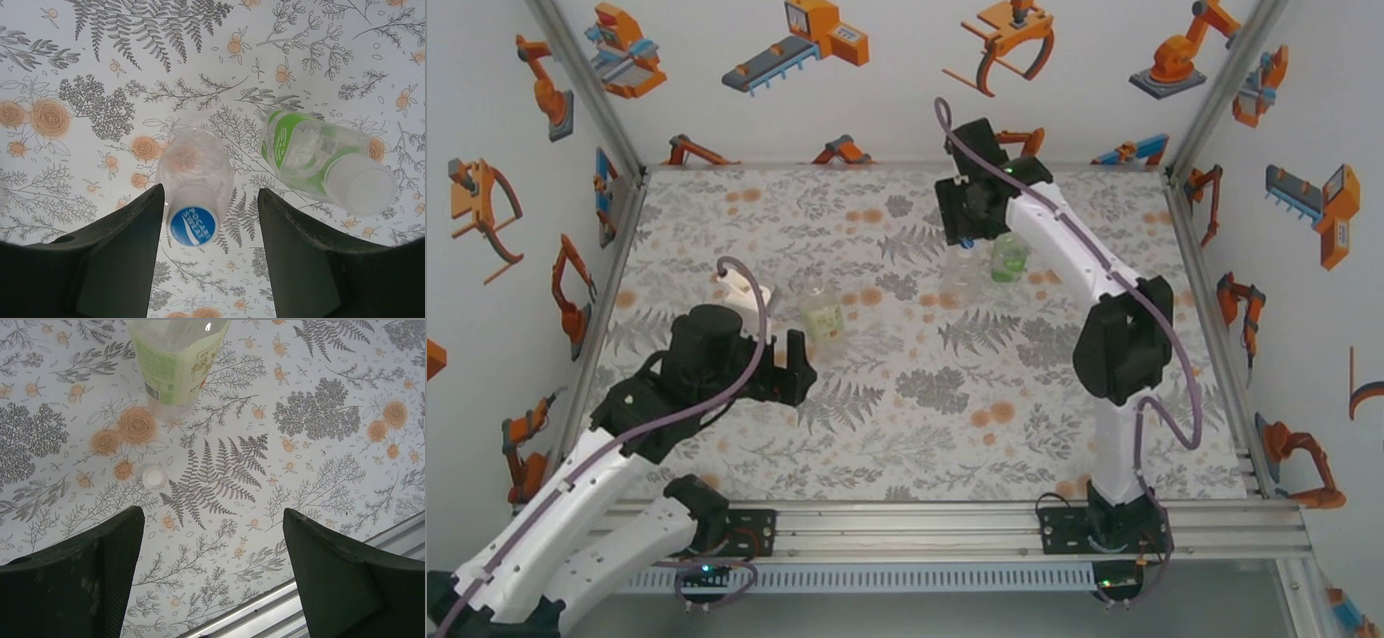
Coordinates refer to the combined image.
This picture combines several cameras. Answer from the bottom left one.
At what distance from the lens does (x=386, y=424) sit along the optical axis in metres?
0.375

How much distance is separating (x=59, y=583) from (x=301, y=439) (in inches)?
13.13

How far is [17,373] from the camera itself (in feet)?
0.946

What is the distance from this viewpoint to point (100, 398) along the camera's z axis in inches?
11.96

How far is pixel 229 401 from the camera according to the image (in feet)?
1.091

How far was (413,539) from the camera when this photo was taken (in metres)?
0.377

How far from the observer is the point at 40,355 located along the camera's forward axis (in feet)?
0.962

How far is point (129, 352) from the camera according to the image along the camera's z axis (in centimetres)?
31.1

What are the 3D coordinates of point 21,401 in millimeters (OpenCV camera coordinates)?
(-211, -87, 288)

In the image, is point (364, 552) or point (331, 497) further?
point (331, 497)

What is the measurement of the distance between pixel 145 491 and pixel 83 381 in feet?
0.480

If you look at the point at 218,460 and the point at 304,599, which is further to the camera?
the point at 218,460

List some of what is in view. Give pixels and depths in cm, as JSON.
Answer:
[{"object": "yellowish bottle", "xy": [176, 360], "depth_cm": 16.0}, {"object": "desk", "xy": [319, 472], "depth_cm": 35.2}]

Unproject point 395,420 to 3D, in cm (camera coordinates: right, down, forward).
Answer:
(27.1, -8.7, 37.8)

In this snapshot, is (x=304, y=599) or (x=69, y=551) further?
(x=304, y=599)

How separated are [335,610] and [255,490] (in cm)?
25.5

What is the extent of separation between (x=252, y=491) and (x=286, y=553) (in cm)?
9.3

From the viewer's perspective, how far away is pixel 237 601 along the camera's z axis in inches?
12.83
